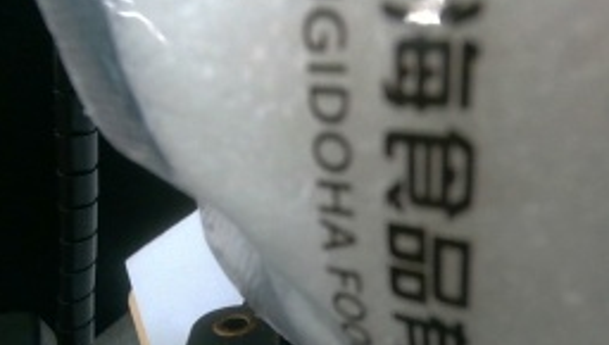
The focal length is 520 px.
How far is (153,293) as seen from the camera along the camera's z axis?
36.4cm

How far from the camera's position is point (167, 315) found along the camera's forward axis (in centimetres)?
34.1

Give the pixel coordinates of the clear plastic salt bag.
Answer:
(586, 170)

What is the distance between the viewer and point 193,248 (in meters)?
0.376

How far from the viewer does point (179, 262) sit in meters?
0.372
